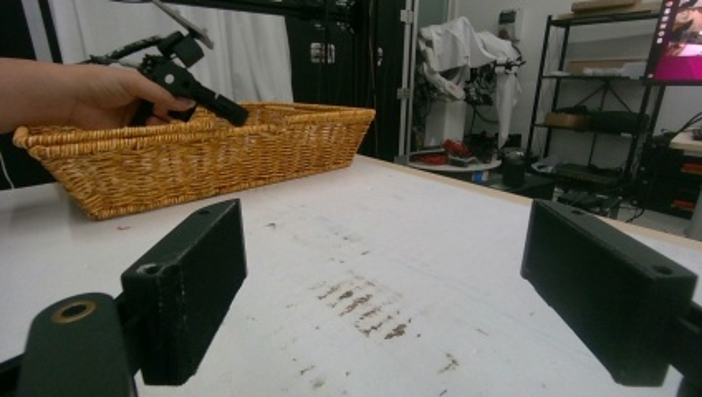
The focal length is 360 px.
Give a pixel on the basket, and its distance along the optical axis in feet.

(206, 157), 1.3 ft

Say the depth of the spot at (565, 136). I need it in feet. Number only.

9.0

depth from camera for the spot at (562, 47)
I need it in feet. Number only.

8.6

